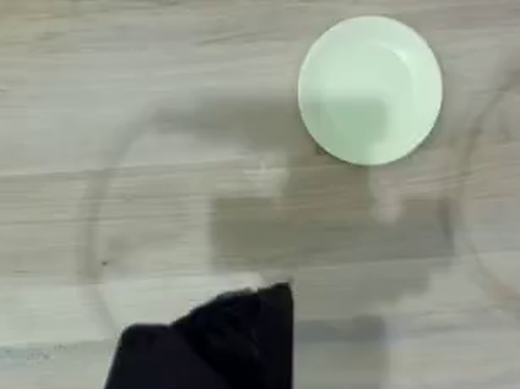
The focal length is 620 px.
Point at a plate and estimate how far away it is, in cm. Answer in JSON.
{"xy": [371, 71], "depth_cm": 48.8}
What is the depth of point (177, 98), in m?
0.488
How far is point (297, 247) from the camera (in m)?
0.509
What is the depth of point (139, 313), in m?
0.510
